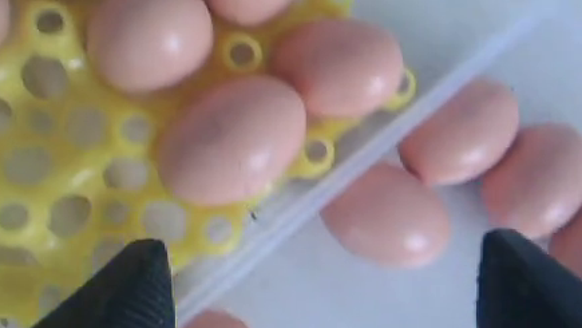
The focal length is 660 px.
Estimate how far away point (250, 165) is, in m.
0.223
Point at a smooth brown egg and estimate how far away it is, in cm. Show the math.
Location: (390, 220)
Edge pixels: (353, 183), (431, 261)
Size in the image = √((431 − 353)² + (261 − 183)²) = 110 px
Actual size ≈ 4.5 cm
Depth = focal length × actual size / size in the image = 660 × 4.5 / 110 = 27.0 cm
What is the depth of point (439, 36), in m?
0.328
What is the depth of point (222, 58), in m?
0.242
